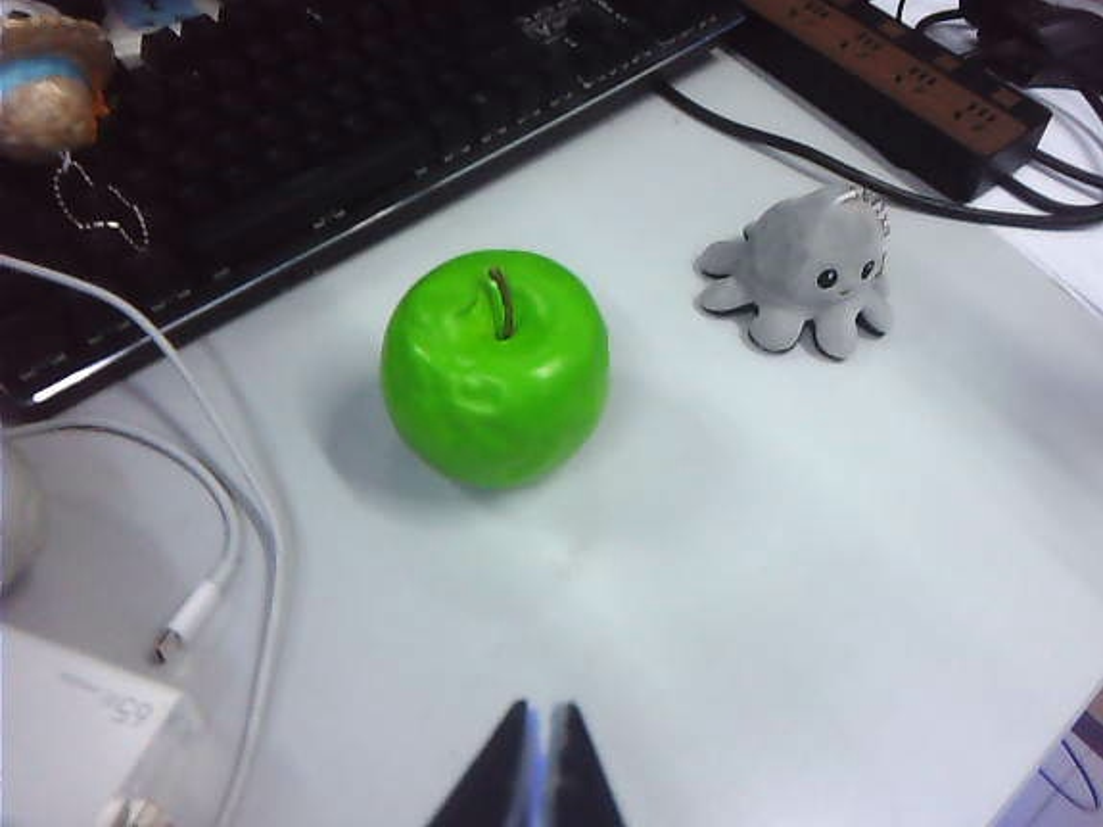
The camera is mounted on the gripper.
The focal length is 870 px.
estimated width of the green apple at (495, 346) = 74 mm
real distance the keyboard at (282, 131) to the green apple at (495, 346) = 168 mm
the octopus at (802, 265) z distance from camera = 375 mm
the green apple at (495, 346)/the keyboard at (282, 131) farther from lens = the keyboard
